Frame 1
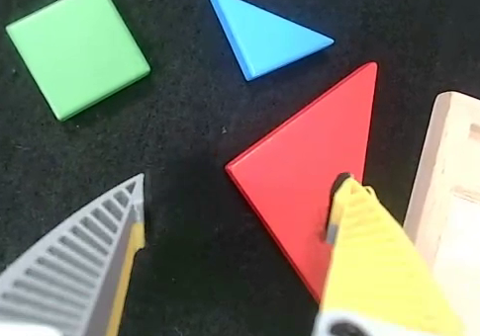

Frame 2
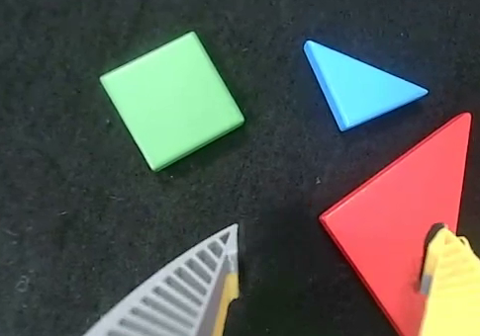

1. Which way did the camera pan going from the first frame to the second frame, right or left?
left
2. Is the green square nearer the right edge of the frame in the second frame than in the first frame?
yes
